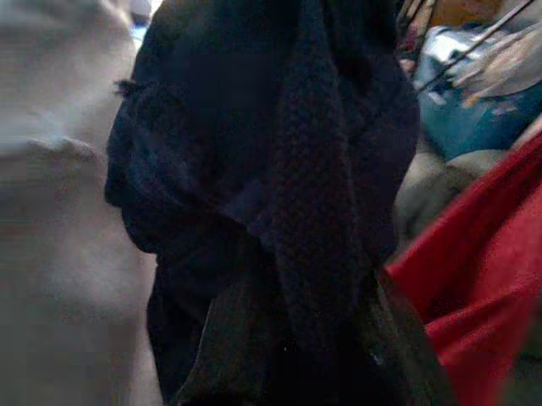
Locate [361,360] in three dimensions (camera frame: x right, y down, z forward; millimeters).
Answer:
(14, 26, 55)

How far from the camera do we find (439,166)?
82.7cm

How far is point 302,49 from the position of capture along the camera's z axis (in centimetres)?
5.6

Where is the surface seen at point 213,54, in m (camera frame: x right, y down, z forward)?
(-0.013, -0.033, 0.076)

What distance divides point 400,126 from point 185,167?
0.047 meters

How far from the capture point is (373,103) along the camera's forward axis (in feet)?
0.219

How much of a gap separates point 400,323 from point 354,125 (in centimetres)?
3.6

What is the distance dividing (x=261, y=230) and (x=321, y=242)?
0.047 ft

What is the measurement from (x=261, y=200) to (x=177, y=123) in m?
0.029

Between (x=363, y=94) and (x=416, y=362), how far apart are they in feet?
0.160

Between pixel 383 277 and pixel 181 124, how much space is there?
5.4 centimetres

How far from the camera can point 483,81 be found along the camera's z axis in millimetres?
811

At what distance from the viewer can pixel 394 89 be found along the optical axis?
2.70 inches

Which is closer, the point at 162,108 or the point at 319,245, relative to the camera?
the point at 319,245

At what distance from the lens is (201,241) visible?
0.097 metres

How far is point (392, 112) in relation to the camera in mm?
69

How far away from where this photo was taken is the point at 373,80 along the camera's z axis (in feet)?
0.220

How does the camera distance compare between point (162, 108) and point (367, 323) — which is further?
point (162, 108)

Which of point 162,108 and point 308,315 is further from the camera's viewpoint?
point 162,108

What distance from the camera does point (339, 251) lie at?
0.183 feet

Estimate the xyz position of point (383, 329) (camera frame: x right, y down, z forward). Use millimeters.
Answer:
(18, 21, 56)
